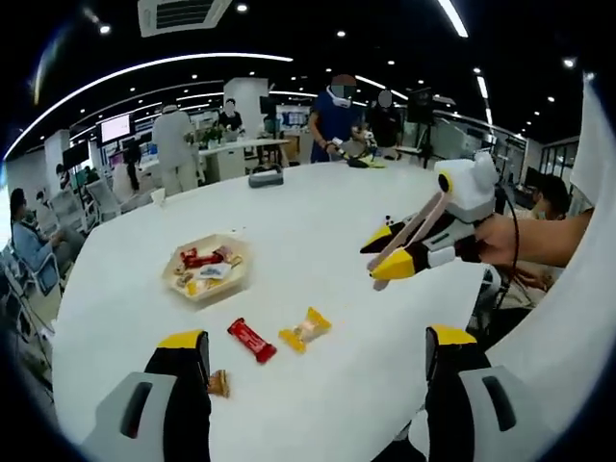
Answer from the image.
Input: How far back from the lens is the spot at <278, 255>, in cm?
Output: 47.6
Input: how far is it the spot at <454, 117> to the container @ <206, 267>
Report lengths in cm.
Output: 658.3
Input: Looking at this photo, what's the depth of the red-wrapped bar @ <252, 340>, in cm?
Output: 27.1
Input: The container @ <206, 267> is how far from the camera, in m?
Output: 0.403
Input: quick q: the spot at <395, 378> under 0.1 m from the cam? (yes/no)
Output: No.
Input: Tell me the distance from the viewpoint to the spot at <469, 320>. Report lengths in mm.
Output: 295
